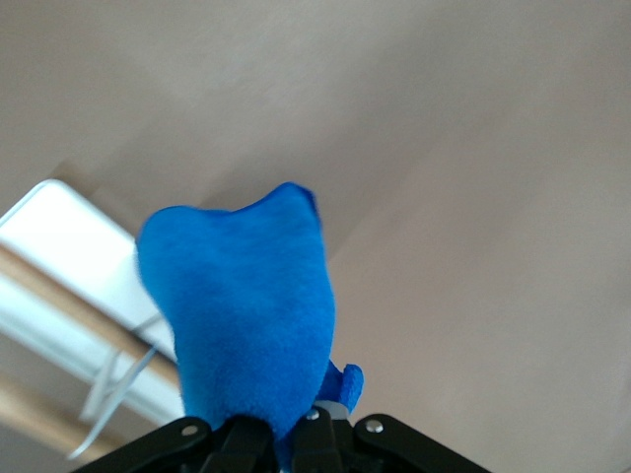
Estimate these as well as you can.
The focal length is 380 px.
Which is closer to where the photo was taken from, the towel at <242, 315> or pixel <563, 105>?
the towel at <242, 315>
Which is closer to where the photo was taken from, the rack at <68, 297> or pixel <153, 446>?
pixel <153, 446>
Which is closer to where the photo was taken from, pixel <425, 357> or pixel <146, 127>?
pixel <146, 127>
